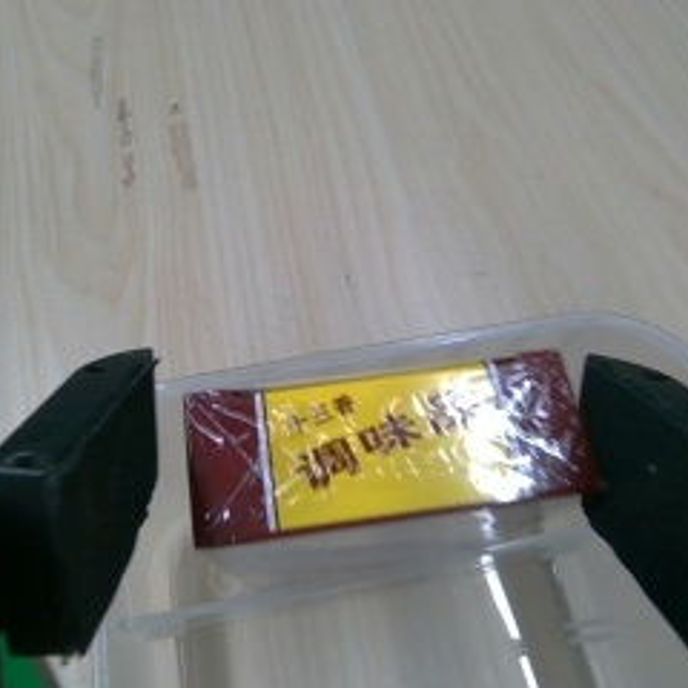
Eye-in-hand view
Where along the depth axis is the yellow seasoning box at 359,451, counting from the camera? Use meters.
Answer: 0.092 meters
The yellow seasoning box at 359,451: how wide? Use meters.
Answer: 0.021 meters
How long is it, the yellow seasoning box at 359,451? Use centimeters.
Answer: 5.5 centimeters
